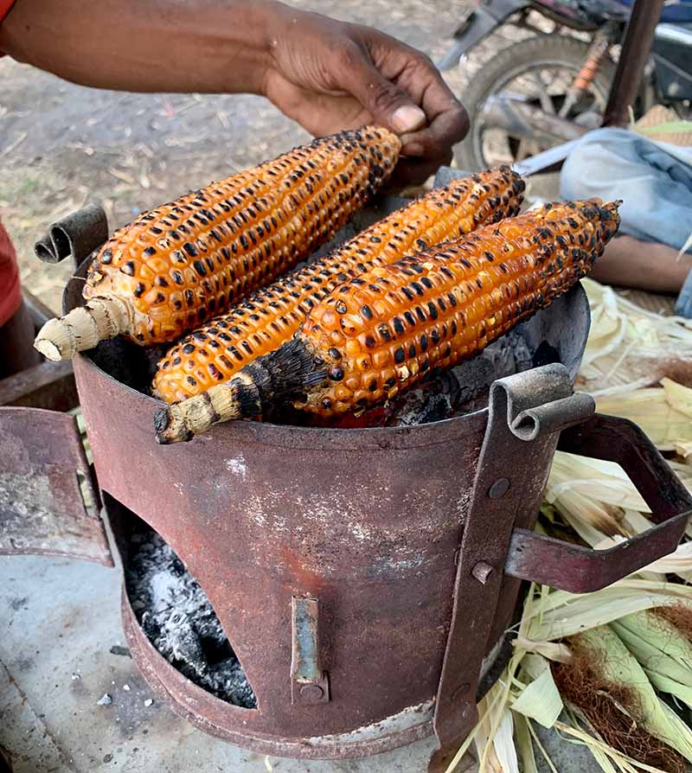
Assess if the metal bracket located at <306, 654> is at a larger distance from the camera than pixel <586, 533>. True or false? false
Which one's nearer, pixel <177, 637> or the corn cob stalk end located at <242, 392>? The corn cob stalk end located at <242, 392>, by the look of it.
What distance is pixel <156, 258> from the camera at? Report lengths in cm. Pixel <156, 258> sits about 52.8 cm away.
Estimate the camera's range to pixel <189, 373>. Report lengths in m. 0.501 m, roughly.
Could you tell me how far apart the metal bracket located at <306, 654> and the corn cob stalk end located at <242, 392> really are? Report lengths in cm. roughly 14.4 cm
